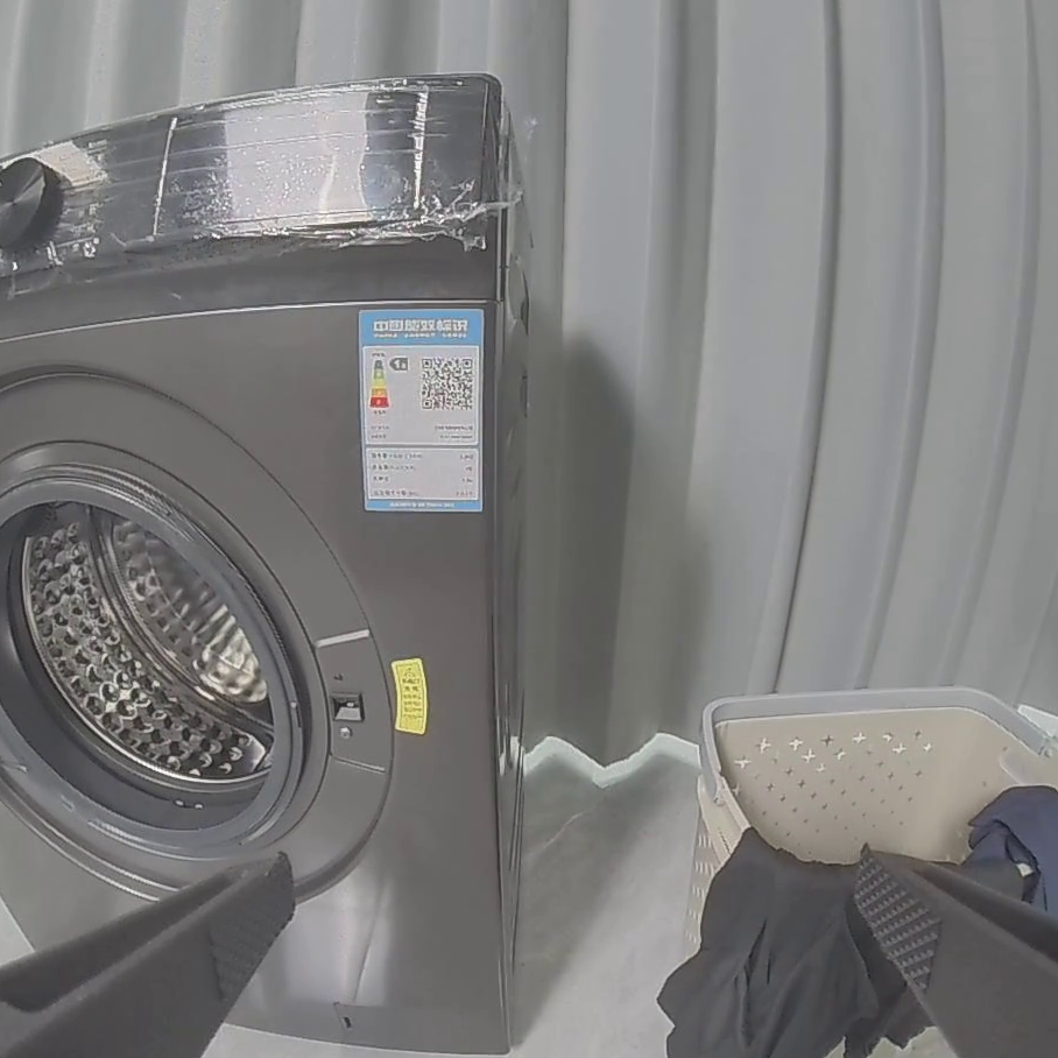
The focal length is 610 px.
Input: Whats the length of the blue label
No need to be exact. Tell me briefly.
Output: About 110 millimeters, I think.
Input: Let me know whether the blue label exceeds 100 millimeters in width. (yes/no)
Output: no
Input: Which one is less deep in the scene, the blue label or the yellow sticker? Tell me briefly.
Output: The blue label is closer.
